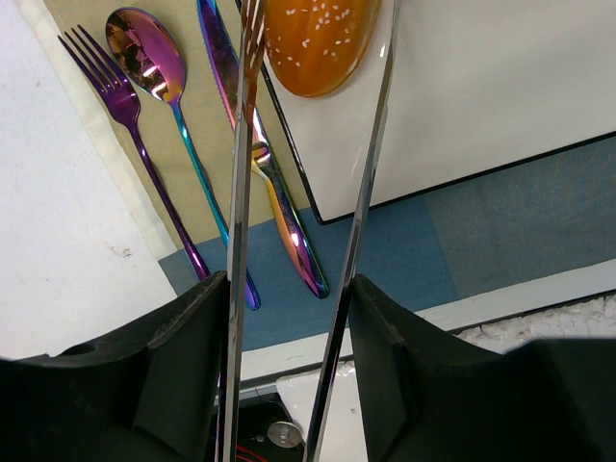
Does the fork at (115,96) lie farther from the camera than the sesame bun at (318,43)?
yes
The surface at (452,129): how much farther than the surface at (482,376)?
16.7 centimeters
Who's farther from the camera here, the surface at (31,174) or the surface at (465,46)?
the surface at (31,174)
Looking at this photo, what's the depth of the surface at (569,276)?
24.0 centimeters
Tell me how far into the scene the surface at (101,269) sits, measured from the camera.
30.0 centimeters
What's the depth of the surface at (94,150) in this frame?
26.4 centimeters
